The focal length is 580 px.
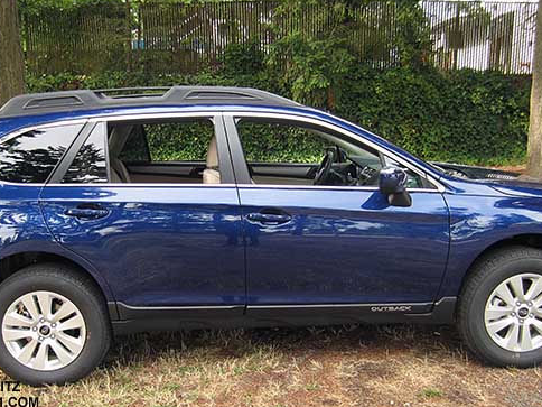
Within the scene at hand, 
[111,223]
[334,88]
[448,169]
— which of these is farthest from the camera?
[334,88]

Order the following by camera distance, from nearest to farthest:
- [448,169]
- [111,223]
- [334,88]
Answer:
[111,223]
[448,169]
[334,88]

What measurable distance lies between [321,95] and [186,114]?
30.9 ft

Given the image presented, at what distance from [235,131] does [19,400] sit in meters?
2.01

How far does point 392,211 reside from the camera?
11.4 feet

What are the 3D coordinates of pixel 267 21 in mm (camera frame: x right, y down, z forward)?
(-94, -4271, 13601)

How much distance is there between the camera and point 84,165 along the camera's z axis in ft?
11.4

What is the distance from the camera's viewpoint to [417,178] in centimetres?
361

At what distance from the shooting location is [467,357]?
3775 mm

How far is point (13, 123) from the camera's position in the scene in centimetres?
352

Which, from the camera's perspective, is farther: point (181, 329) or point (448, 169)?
point (448, 169)

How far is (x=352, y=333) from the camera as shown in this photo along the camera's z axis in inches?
165

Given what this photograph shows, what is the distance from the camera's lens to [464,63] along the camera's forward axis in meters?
14.0

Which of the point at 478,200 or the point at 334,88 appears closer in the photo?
the point at 478,200

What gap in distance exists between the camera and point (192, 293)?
343cm

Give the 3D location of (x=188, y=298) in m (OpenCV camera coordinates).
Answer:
(-0.49, 0.57, 3.43)

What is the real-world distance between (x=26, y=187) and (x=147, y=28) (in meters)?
11.2

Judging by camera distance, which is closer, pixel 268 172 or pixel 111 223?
pixel 111 223

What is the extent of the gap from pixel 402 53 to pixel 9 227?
38.6 feet

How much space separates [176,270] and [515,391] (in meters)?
2.08

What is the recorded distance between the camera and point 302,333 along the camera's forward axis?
165 inches

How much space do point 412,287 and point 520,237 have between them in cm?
78

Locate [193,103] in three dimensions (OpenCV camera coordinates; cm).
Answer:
(-50, -64, 368)
